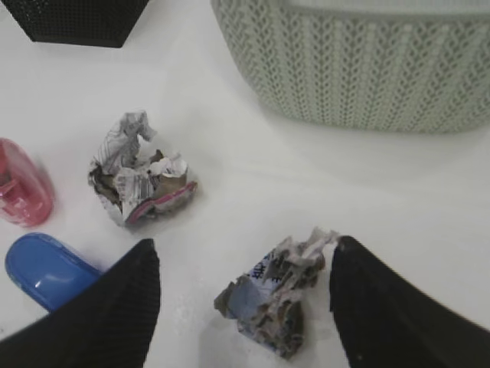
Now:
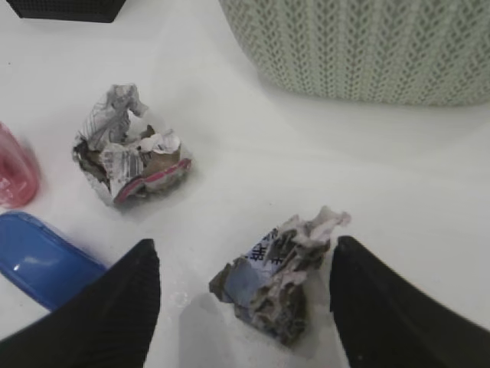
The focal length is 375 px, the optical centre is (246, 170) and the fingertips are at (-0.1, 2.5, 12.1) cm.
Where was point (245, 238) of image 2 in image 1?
[249, 257]
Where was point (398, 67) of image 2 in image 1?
[390, 93]
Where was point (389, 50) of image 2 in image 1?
[381, 78]
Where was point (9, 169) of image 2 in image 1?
[25, 189]
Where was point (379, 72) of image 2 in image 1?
[372, 98]
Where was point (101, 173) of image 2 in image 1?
[114, 196]
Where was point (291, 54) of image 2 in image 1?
[289, 80]
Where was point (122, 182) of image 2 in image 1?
[133, 204]
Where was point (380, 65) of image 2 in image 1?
[373, 91]
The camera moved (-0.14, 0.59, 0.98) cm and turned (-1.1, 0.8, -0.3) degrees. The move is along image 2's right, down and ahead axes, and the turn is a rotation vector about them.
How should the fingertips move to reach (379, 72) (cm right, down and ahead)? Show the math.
Match in image 1: (372, 98)
Lens distortion: small
With the camera's turn undone = (372, 98) rotated by (1.1, -0.8, 0.3) degrees = (367, 92)
Parallax in y = 92 - 72 = 20 px
Pixels from centre = 92 - 170 = -78 px
Depth = (focal length * move down - pixels from centre * move ahead) / parallax = (375 * 0.59 - (-78) * 0.98) / 20 = (221.25 - (-76.44)) / 20 = 297.69 / 20 = 14.9 cm
Right of the camera = (x - centre x) * depth / focal length = (379 - 246) * 14.9 / 375 = 5.3 cm
Down from the camera = (y - centre y) * depth / focal length = (72 - 170) * 14.9 / 375 = -3.9 cm
Offset = (right, down, depth) - fingertips = (5.3, -3.9, 14.9) - (-0.1, 2.5, 12.1) = (5.4, -6.4, 2.8) cm
Between the fingers? no
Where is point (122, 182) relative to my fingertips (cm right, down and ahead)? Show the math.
Match in image 1: (133, 204)
Lens distortion: small
With the camera's turn undone = (133, 204) rotated by (1.1, -0.8, 0.3) degrees = (127, 196)
Parallax in y = 196 - 182 = 14 px
Pixels from centre = 196 - 170 = 26 px
Depth = (focal length * move down - pixels from centre * move ahead) / parallax = (375 * 0.59 - 26 * 0.98) / 14 = (221.25 - 25.48) / 14 = 195.77 / 14 = 14.0 cm
Right of the camera = (x - centre x) * depth / focal length = (122 - 246) * 14.0 / 375 = -4.6 cm
Down from the camera = (y - centre y) * depth / focal length = (182 - 170) * 14.0 / 375 = 0.4 cm
Offset = (right, down, depth) - fingertips = (-4.6, 0.4, 14.0) - (-0.1, 2.5, 12.1) = (-4.5, -2.1, 1.9) cm
Between the fingers? no
